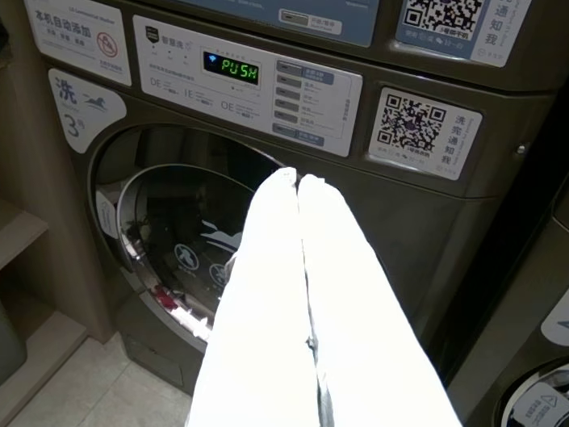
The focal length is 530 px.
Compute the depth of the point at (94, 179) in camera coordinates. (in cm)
88.6
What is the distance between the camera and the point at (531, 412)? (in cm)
75.6
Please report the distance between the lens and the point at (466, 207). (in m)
0.609
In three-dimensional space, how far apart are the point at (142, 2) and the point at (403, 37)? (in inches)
11.6
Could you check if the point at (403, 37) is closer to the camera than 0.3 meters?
no
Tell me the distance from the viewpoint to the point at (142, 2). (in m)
0.597
